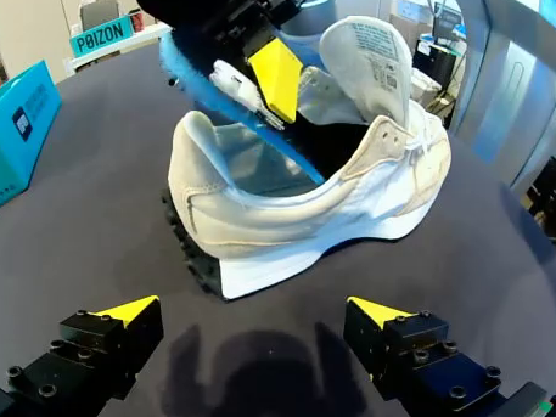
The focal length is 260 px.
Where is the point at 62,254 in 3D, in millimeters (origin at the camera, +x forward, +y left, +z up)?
(194, 220, -50)

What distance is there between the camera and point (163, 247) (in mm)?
208

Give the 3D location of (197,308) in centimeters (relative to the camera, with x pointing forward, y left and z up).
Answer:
(17.6, 5.9, -7.5)

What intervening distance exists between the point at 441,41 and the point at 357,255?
2773 mm

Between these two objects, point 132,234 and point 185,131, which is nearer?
point 185,131

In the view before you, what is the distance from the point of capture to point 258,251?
151 millimetres

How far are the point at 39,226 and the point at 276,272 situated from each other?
0.29 meters

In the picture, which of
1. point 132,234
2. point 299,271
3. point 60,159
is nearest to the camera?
point 299,271

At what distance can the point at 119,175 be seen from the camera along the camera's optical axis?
26.6cm

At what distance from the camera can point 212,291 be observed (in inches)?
7.31

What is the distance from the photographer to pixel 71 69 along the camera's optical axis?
40.82 inches

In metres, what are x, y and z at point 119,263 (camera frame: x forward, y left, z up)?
(0.195, 0.140, -0.050)

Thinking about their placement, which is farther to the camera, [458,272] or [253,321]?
[458,272]

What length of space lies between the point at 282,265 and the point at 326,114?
115mm

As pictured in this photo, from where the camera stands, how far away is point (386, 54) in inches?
4.87

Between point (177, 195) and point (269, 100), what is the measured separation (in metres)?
0.07

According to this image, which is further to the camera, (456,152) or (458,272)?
(456,152)

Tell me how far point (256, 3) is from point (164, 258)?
0.689 ft

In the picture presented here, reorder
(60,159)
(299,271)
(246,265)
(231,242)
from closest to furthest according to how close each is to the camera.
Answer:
(231,242), (246,265), (299,271), (60,159)

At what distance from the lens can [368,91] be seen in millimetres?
158

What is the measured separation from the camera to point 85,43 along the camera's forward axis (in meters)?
0.97

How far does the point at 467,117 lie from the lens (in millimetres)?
544

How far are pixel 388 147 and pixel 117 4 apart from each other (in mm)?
1802
